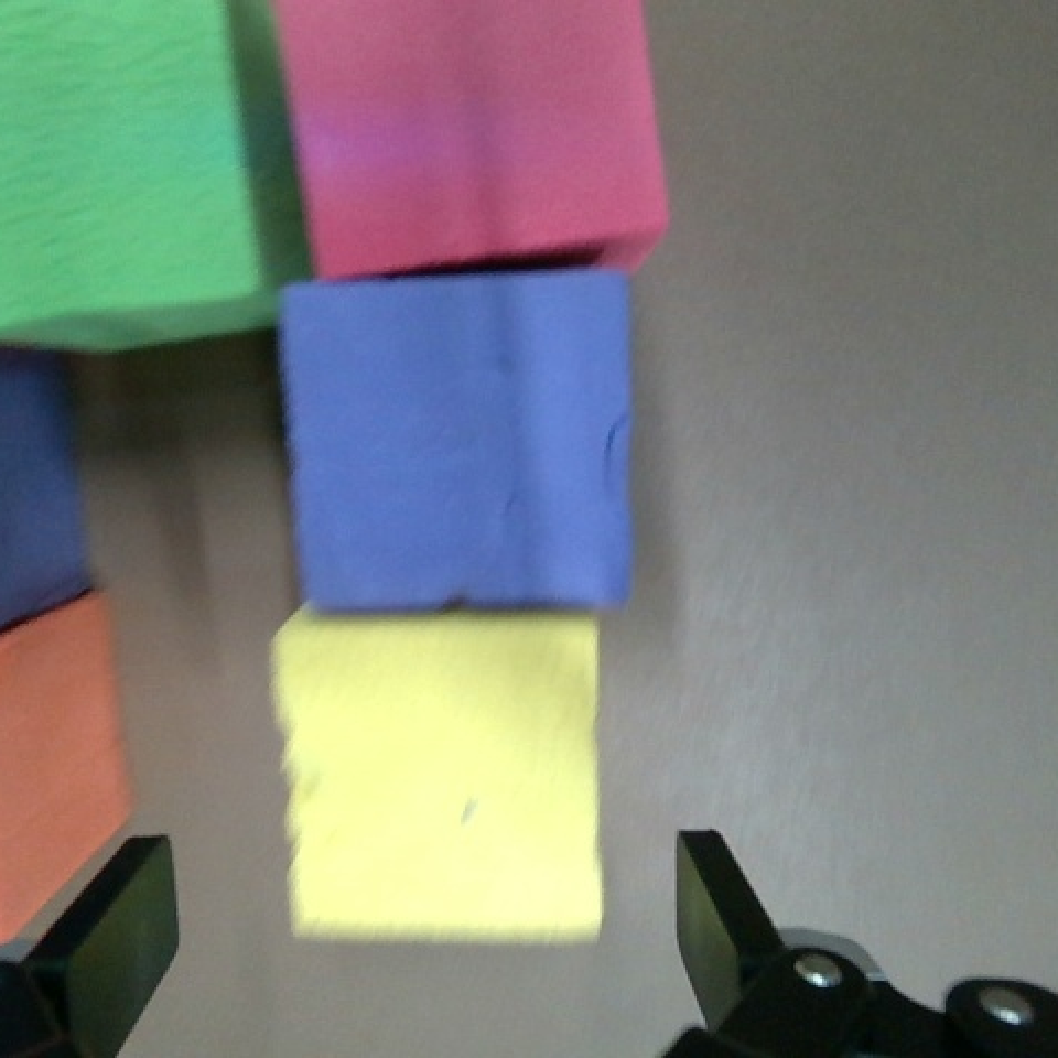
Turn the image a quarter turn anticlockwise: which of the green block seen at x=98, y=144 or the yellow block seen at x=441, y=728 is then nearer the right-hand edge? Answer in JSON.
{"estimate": "the yellow block"}
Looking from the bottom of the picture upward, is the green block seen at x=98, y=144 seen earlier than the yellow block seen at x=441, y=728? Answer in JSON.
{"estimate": "no"}
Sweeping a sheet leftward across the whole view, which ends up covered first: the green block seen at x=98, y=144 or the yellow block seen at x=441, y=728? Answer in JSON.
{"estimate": "the yellow block"}
